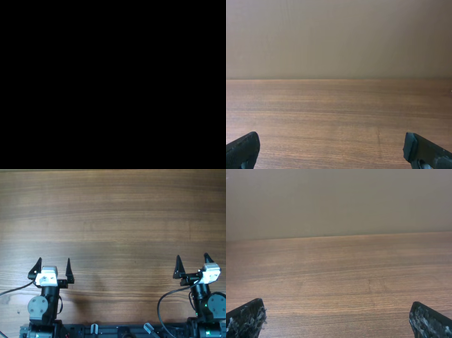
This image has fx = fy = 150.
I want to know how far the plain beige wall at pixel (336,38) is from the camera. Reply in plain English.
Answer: The plain beige wall at pixel (336,38) appears at a camera distance of 577 mm.
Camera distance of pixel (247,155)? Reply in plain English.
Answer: Pixel (247,155) sits 80 mm from the camera.
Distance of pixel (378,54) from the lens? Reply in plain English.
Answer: Pixel (378,54) lies at roughly 596 mm from the camera.
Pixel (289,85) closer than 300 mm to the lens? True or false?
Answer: false
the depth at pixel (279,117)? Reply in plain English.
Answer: Relative to the camera, pixel (279,117) sits at a depth of 415 mm.
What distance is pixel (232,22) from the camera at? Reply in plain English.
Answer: Along the camera's viewing axis, pixel (232,22) is 571 mm out.
